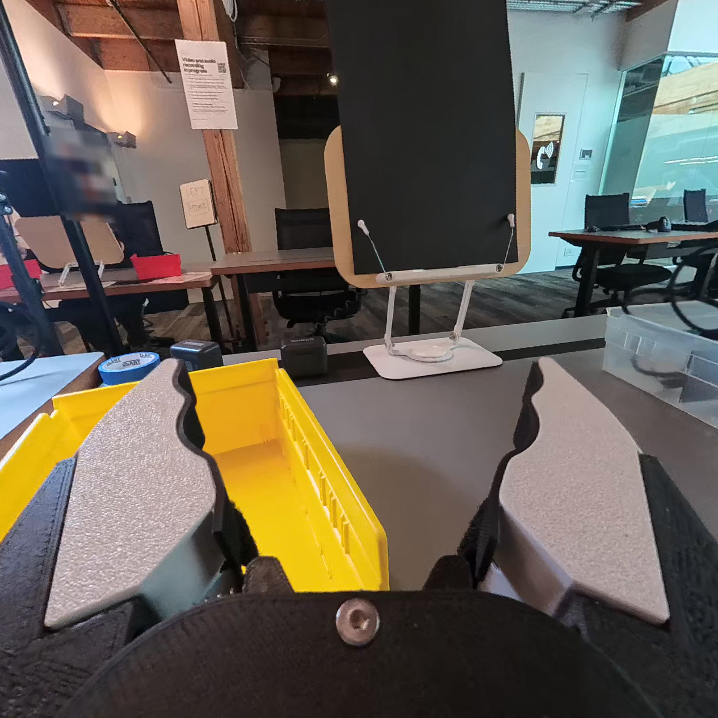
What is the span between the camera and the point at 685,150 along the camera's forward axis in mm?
4471

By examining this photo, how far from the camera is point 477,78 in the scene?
22.84 inches

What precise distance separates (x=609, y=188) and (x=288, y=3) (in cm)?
492.6

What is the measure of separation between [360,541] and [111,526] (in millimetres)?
162

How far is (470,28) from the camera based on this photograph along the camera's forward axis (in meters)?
0.57

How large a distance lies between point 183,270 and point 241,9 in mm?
5022

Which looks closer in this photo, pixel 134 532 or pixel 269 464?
pixel 134 532

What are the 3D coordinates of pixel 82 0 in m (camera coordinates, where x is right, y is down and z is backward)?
(-3.357, -4.319, -4.596)

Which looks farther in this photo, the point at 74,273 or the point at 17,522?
the point at 74,273

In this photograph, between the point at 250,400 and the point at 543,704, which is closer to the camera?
the point at 543,704

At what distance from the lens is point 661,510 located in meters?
0.07

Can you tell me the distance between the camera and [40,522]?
0.216ft

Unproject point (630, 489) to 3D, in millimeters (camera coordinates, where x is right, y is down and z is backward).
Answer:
(54, 27, -71)

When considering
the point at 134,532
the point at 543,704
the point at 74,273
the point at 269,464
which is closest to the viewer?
the point at 543,704

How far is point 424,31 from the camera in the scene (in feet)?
1.83

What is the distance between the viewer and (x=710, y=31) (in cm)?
414.5

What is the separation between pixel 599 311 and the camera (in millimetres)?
3214

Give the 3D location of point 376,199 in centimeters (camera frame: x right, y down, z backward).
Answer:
(2.6, -23.7, -55.6)

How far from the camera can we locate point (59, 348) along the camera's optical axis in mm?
738

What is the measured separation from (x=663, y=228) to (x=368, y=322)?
2.22 m

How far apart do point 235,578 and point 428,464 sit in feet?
0.80

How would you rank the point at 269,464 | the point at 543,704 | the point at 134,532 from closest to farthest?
the point at 543,704, the point at 134,532, the point at 269,464

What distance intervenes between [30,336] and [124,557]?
0.88 m
